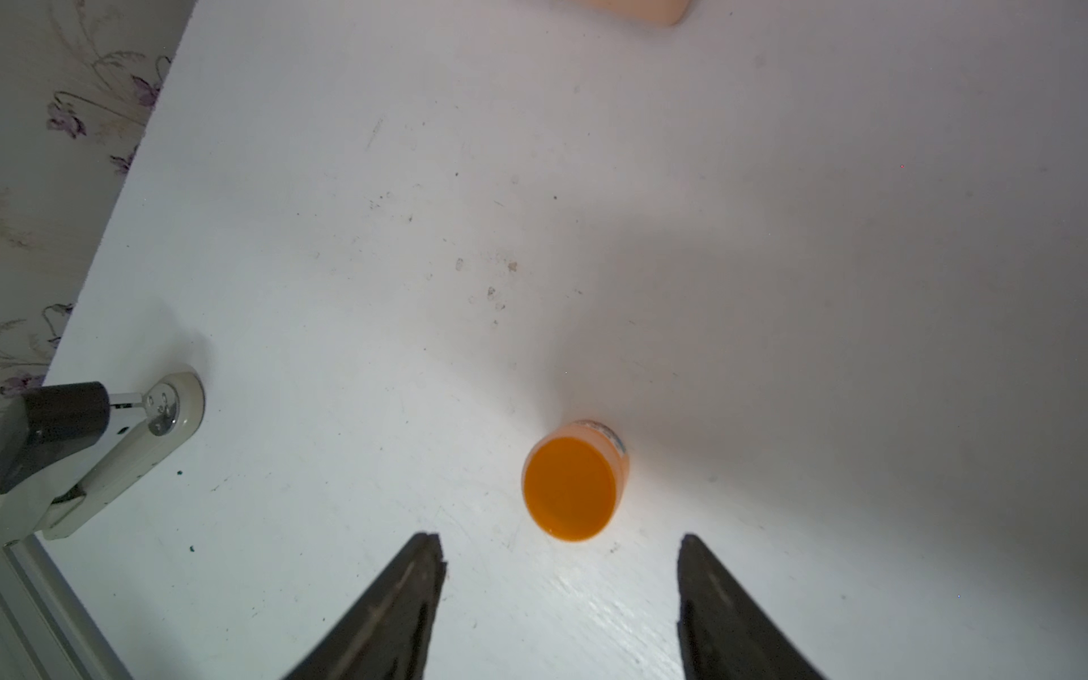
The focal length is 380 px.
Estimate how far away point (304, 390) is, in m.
0.20
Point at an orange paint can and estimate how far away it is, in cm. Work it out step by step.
Pixel: (576, 463)
Opposite edges: (526, 461), (621, 496)
Span in pixels = √((621 − 526)² + (496 − 461)²) = 101 px
True span ≈ 3.2 cm
Distance from the camera = focal length × true span / span in pixels = 380 × 3.2 / 101 = 12.0 cm
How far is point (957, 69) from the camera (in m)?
0.13
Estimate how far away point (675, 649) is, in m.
0.14
